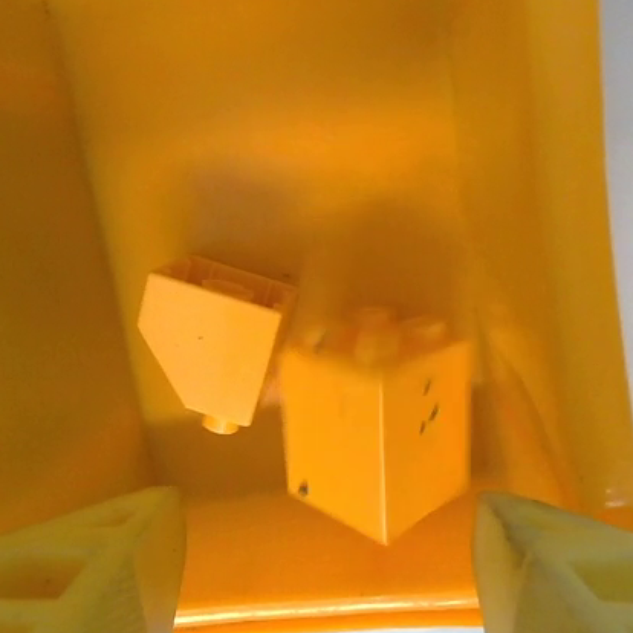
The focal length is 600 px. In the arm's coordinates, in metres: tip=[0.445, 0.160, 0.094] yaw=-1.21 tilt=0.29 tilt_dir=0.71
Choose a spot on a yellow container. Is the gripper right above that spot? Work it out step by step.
Yellow container: at (357, 120)
Spot straight below the gripper: (346, 428)
Gap right in the image ≈ 0.000 m
Gap up in the image ≈ 0.067 m
Image right, in the arm's axes = (cos(yaw), sin(yaw)) = (cos(-1.21), sin(-1.21)) = (0.353, -0.936)
Image up, in the arm's axes = (-sin(yaw), cos(yaw)) = (0.936, 0.353)
Move = gap right · image right + gap up · image up = 0.000 · (0.353, -0.936) + 0.067 · (0.936, 0.353) = (0.063, 0.024) m
Goal = tip + move = (0.445, 0.160) + (0.063, 0.024) = (0.508, 0.184) m
Length of the move = √(0.063² + 0.024²) = 0.067 m
Lined up (within 0.02 m)? 0.067 ≥ 0.02, so no
